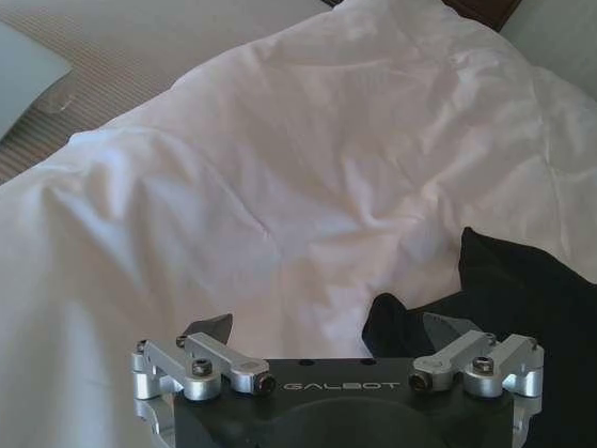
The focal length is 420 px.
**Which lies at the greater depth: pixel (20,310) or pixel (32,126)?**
pixel (32,126)

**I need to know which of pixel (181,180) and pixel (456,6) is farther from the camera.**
pixel (456,6)

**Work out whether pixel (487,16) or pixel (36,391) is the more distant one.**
pixel (487,16)

